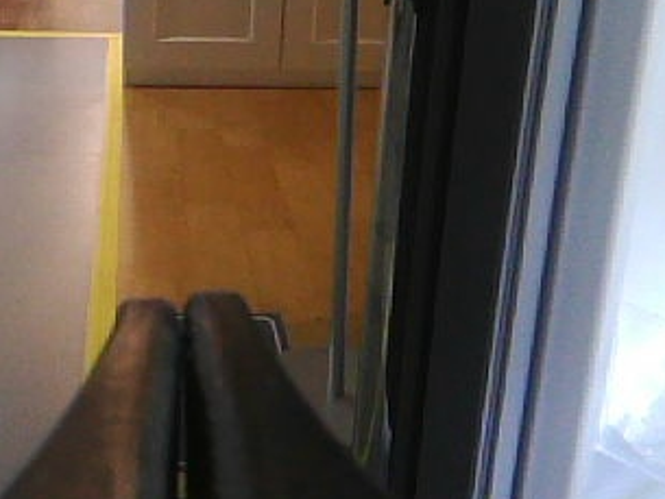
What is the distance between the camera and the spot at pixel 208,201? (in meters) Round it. 2.57 m
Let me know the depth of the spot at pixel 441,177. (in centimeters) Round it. 57 cm
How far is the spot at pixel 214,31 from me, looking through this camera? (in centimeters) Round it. 338 cm
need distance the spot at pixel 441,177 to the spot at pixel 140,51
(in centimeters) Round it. 295 cm
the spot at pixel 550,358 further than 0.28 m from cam Yes
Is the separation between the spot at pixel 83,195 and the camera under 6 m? Yes
